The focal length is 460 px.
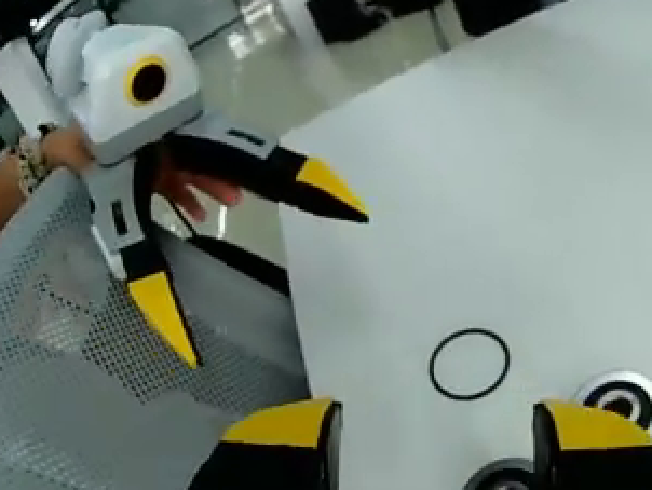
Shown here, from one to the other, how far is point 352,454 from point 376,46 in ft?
10.727

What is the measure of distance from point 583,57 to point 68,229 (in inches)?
18.61

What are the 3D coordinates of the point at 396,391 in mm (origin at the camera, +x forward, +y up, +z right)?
(237, -80, 35)

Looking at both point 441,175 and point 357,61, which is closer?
point 441,175

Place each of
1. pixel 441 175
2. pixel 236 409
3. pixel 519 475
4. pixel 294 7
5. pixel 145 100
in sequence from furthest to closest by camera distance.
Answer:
pixel 294 7 > pixel 441 175 > pixel 236 409 > pixel 145 100 > pixel 519 475

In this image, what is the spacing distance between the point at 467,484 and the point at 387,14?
4.002m

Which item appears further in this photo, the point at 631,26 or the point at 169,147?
the point at 631,26

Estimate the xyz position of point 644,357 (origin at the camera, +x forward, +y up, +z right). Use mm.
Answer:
(174, -59, 145)

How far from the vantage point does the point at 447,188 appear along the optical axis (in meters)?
0.337

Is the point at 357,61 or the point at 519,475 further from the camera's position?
the point at 357,61

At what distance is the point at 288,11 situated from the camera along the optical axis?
365.8 centimetres

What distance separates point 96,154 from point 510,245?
254 millimetres

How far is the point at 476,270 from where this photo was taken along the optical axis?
0.267 meters

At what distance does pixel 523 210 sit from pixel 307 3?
3.862 m

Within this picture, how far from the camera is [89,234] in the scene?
249 millimetres

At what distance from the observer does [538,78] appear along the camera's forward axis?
1.282 ft

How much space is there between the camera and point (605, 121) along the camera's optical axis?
0.979ft

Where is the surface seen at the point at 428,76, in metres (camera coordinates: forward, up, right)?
(0.506, 0.199, 0.117)

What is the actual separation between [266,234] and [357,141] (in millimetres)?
1516

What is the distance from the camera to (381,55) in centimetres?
290.7

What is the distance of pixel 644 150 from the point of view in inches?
10.20

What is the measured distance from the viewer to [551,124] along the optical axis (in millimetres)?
330

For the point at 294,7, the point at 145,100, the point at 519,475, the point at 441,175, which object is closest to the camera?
the point at 519,475
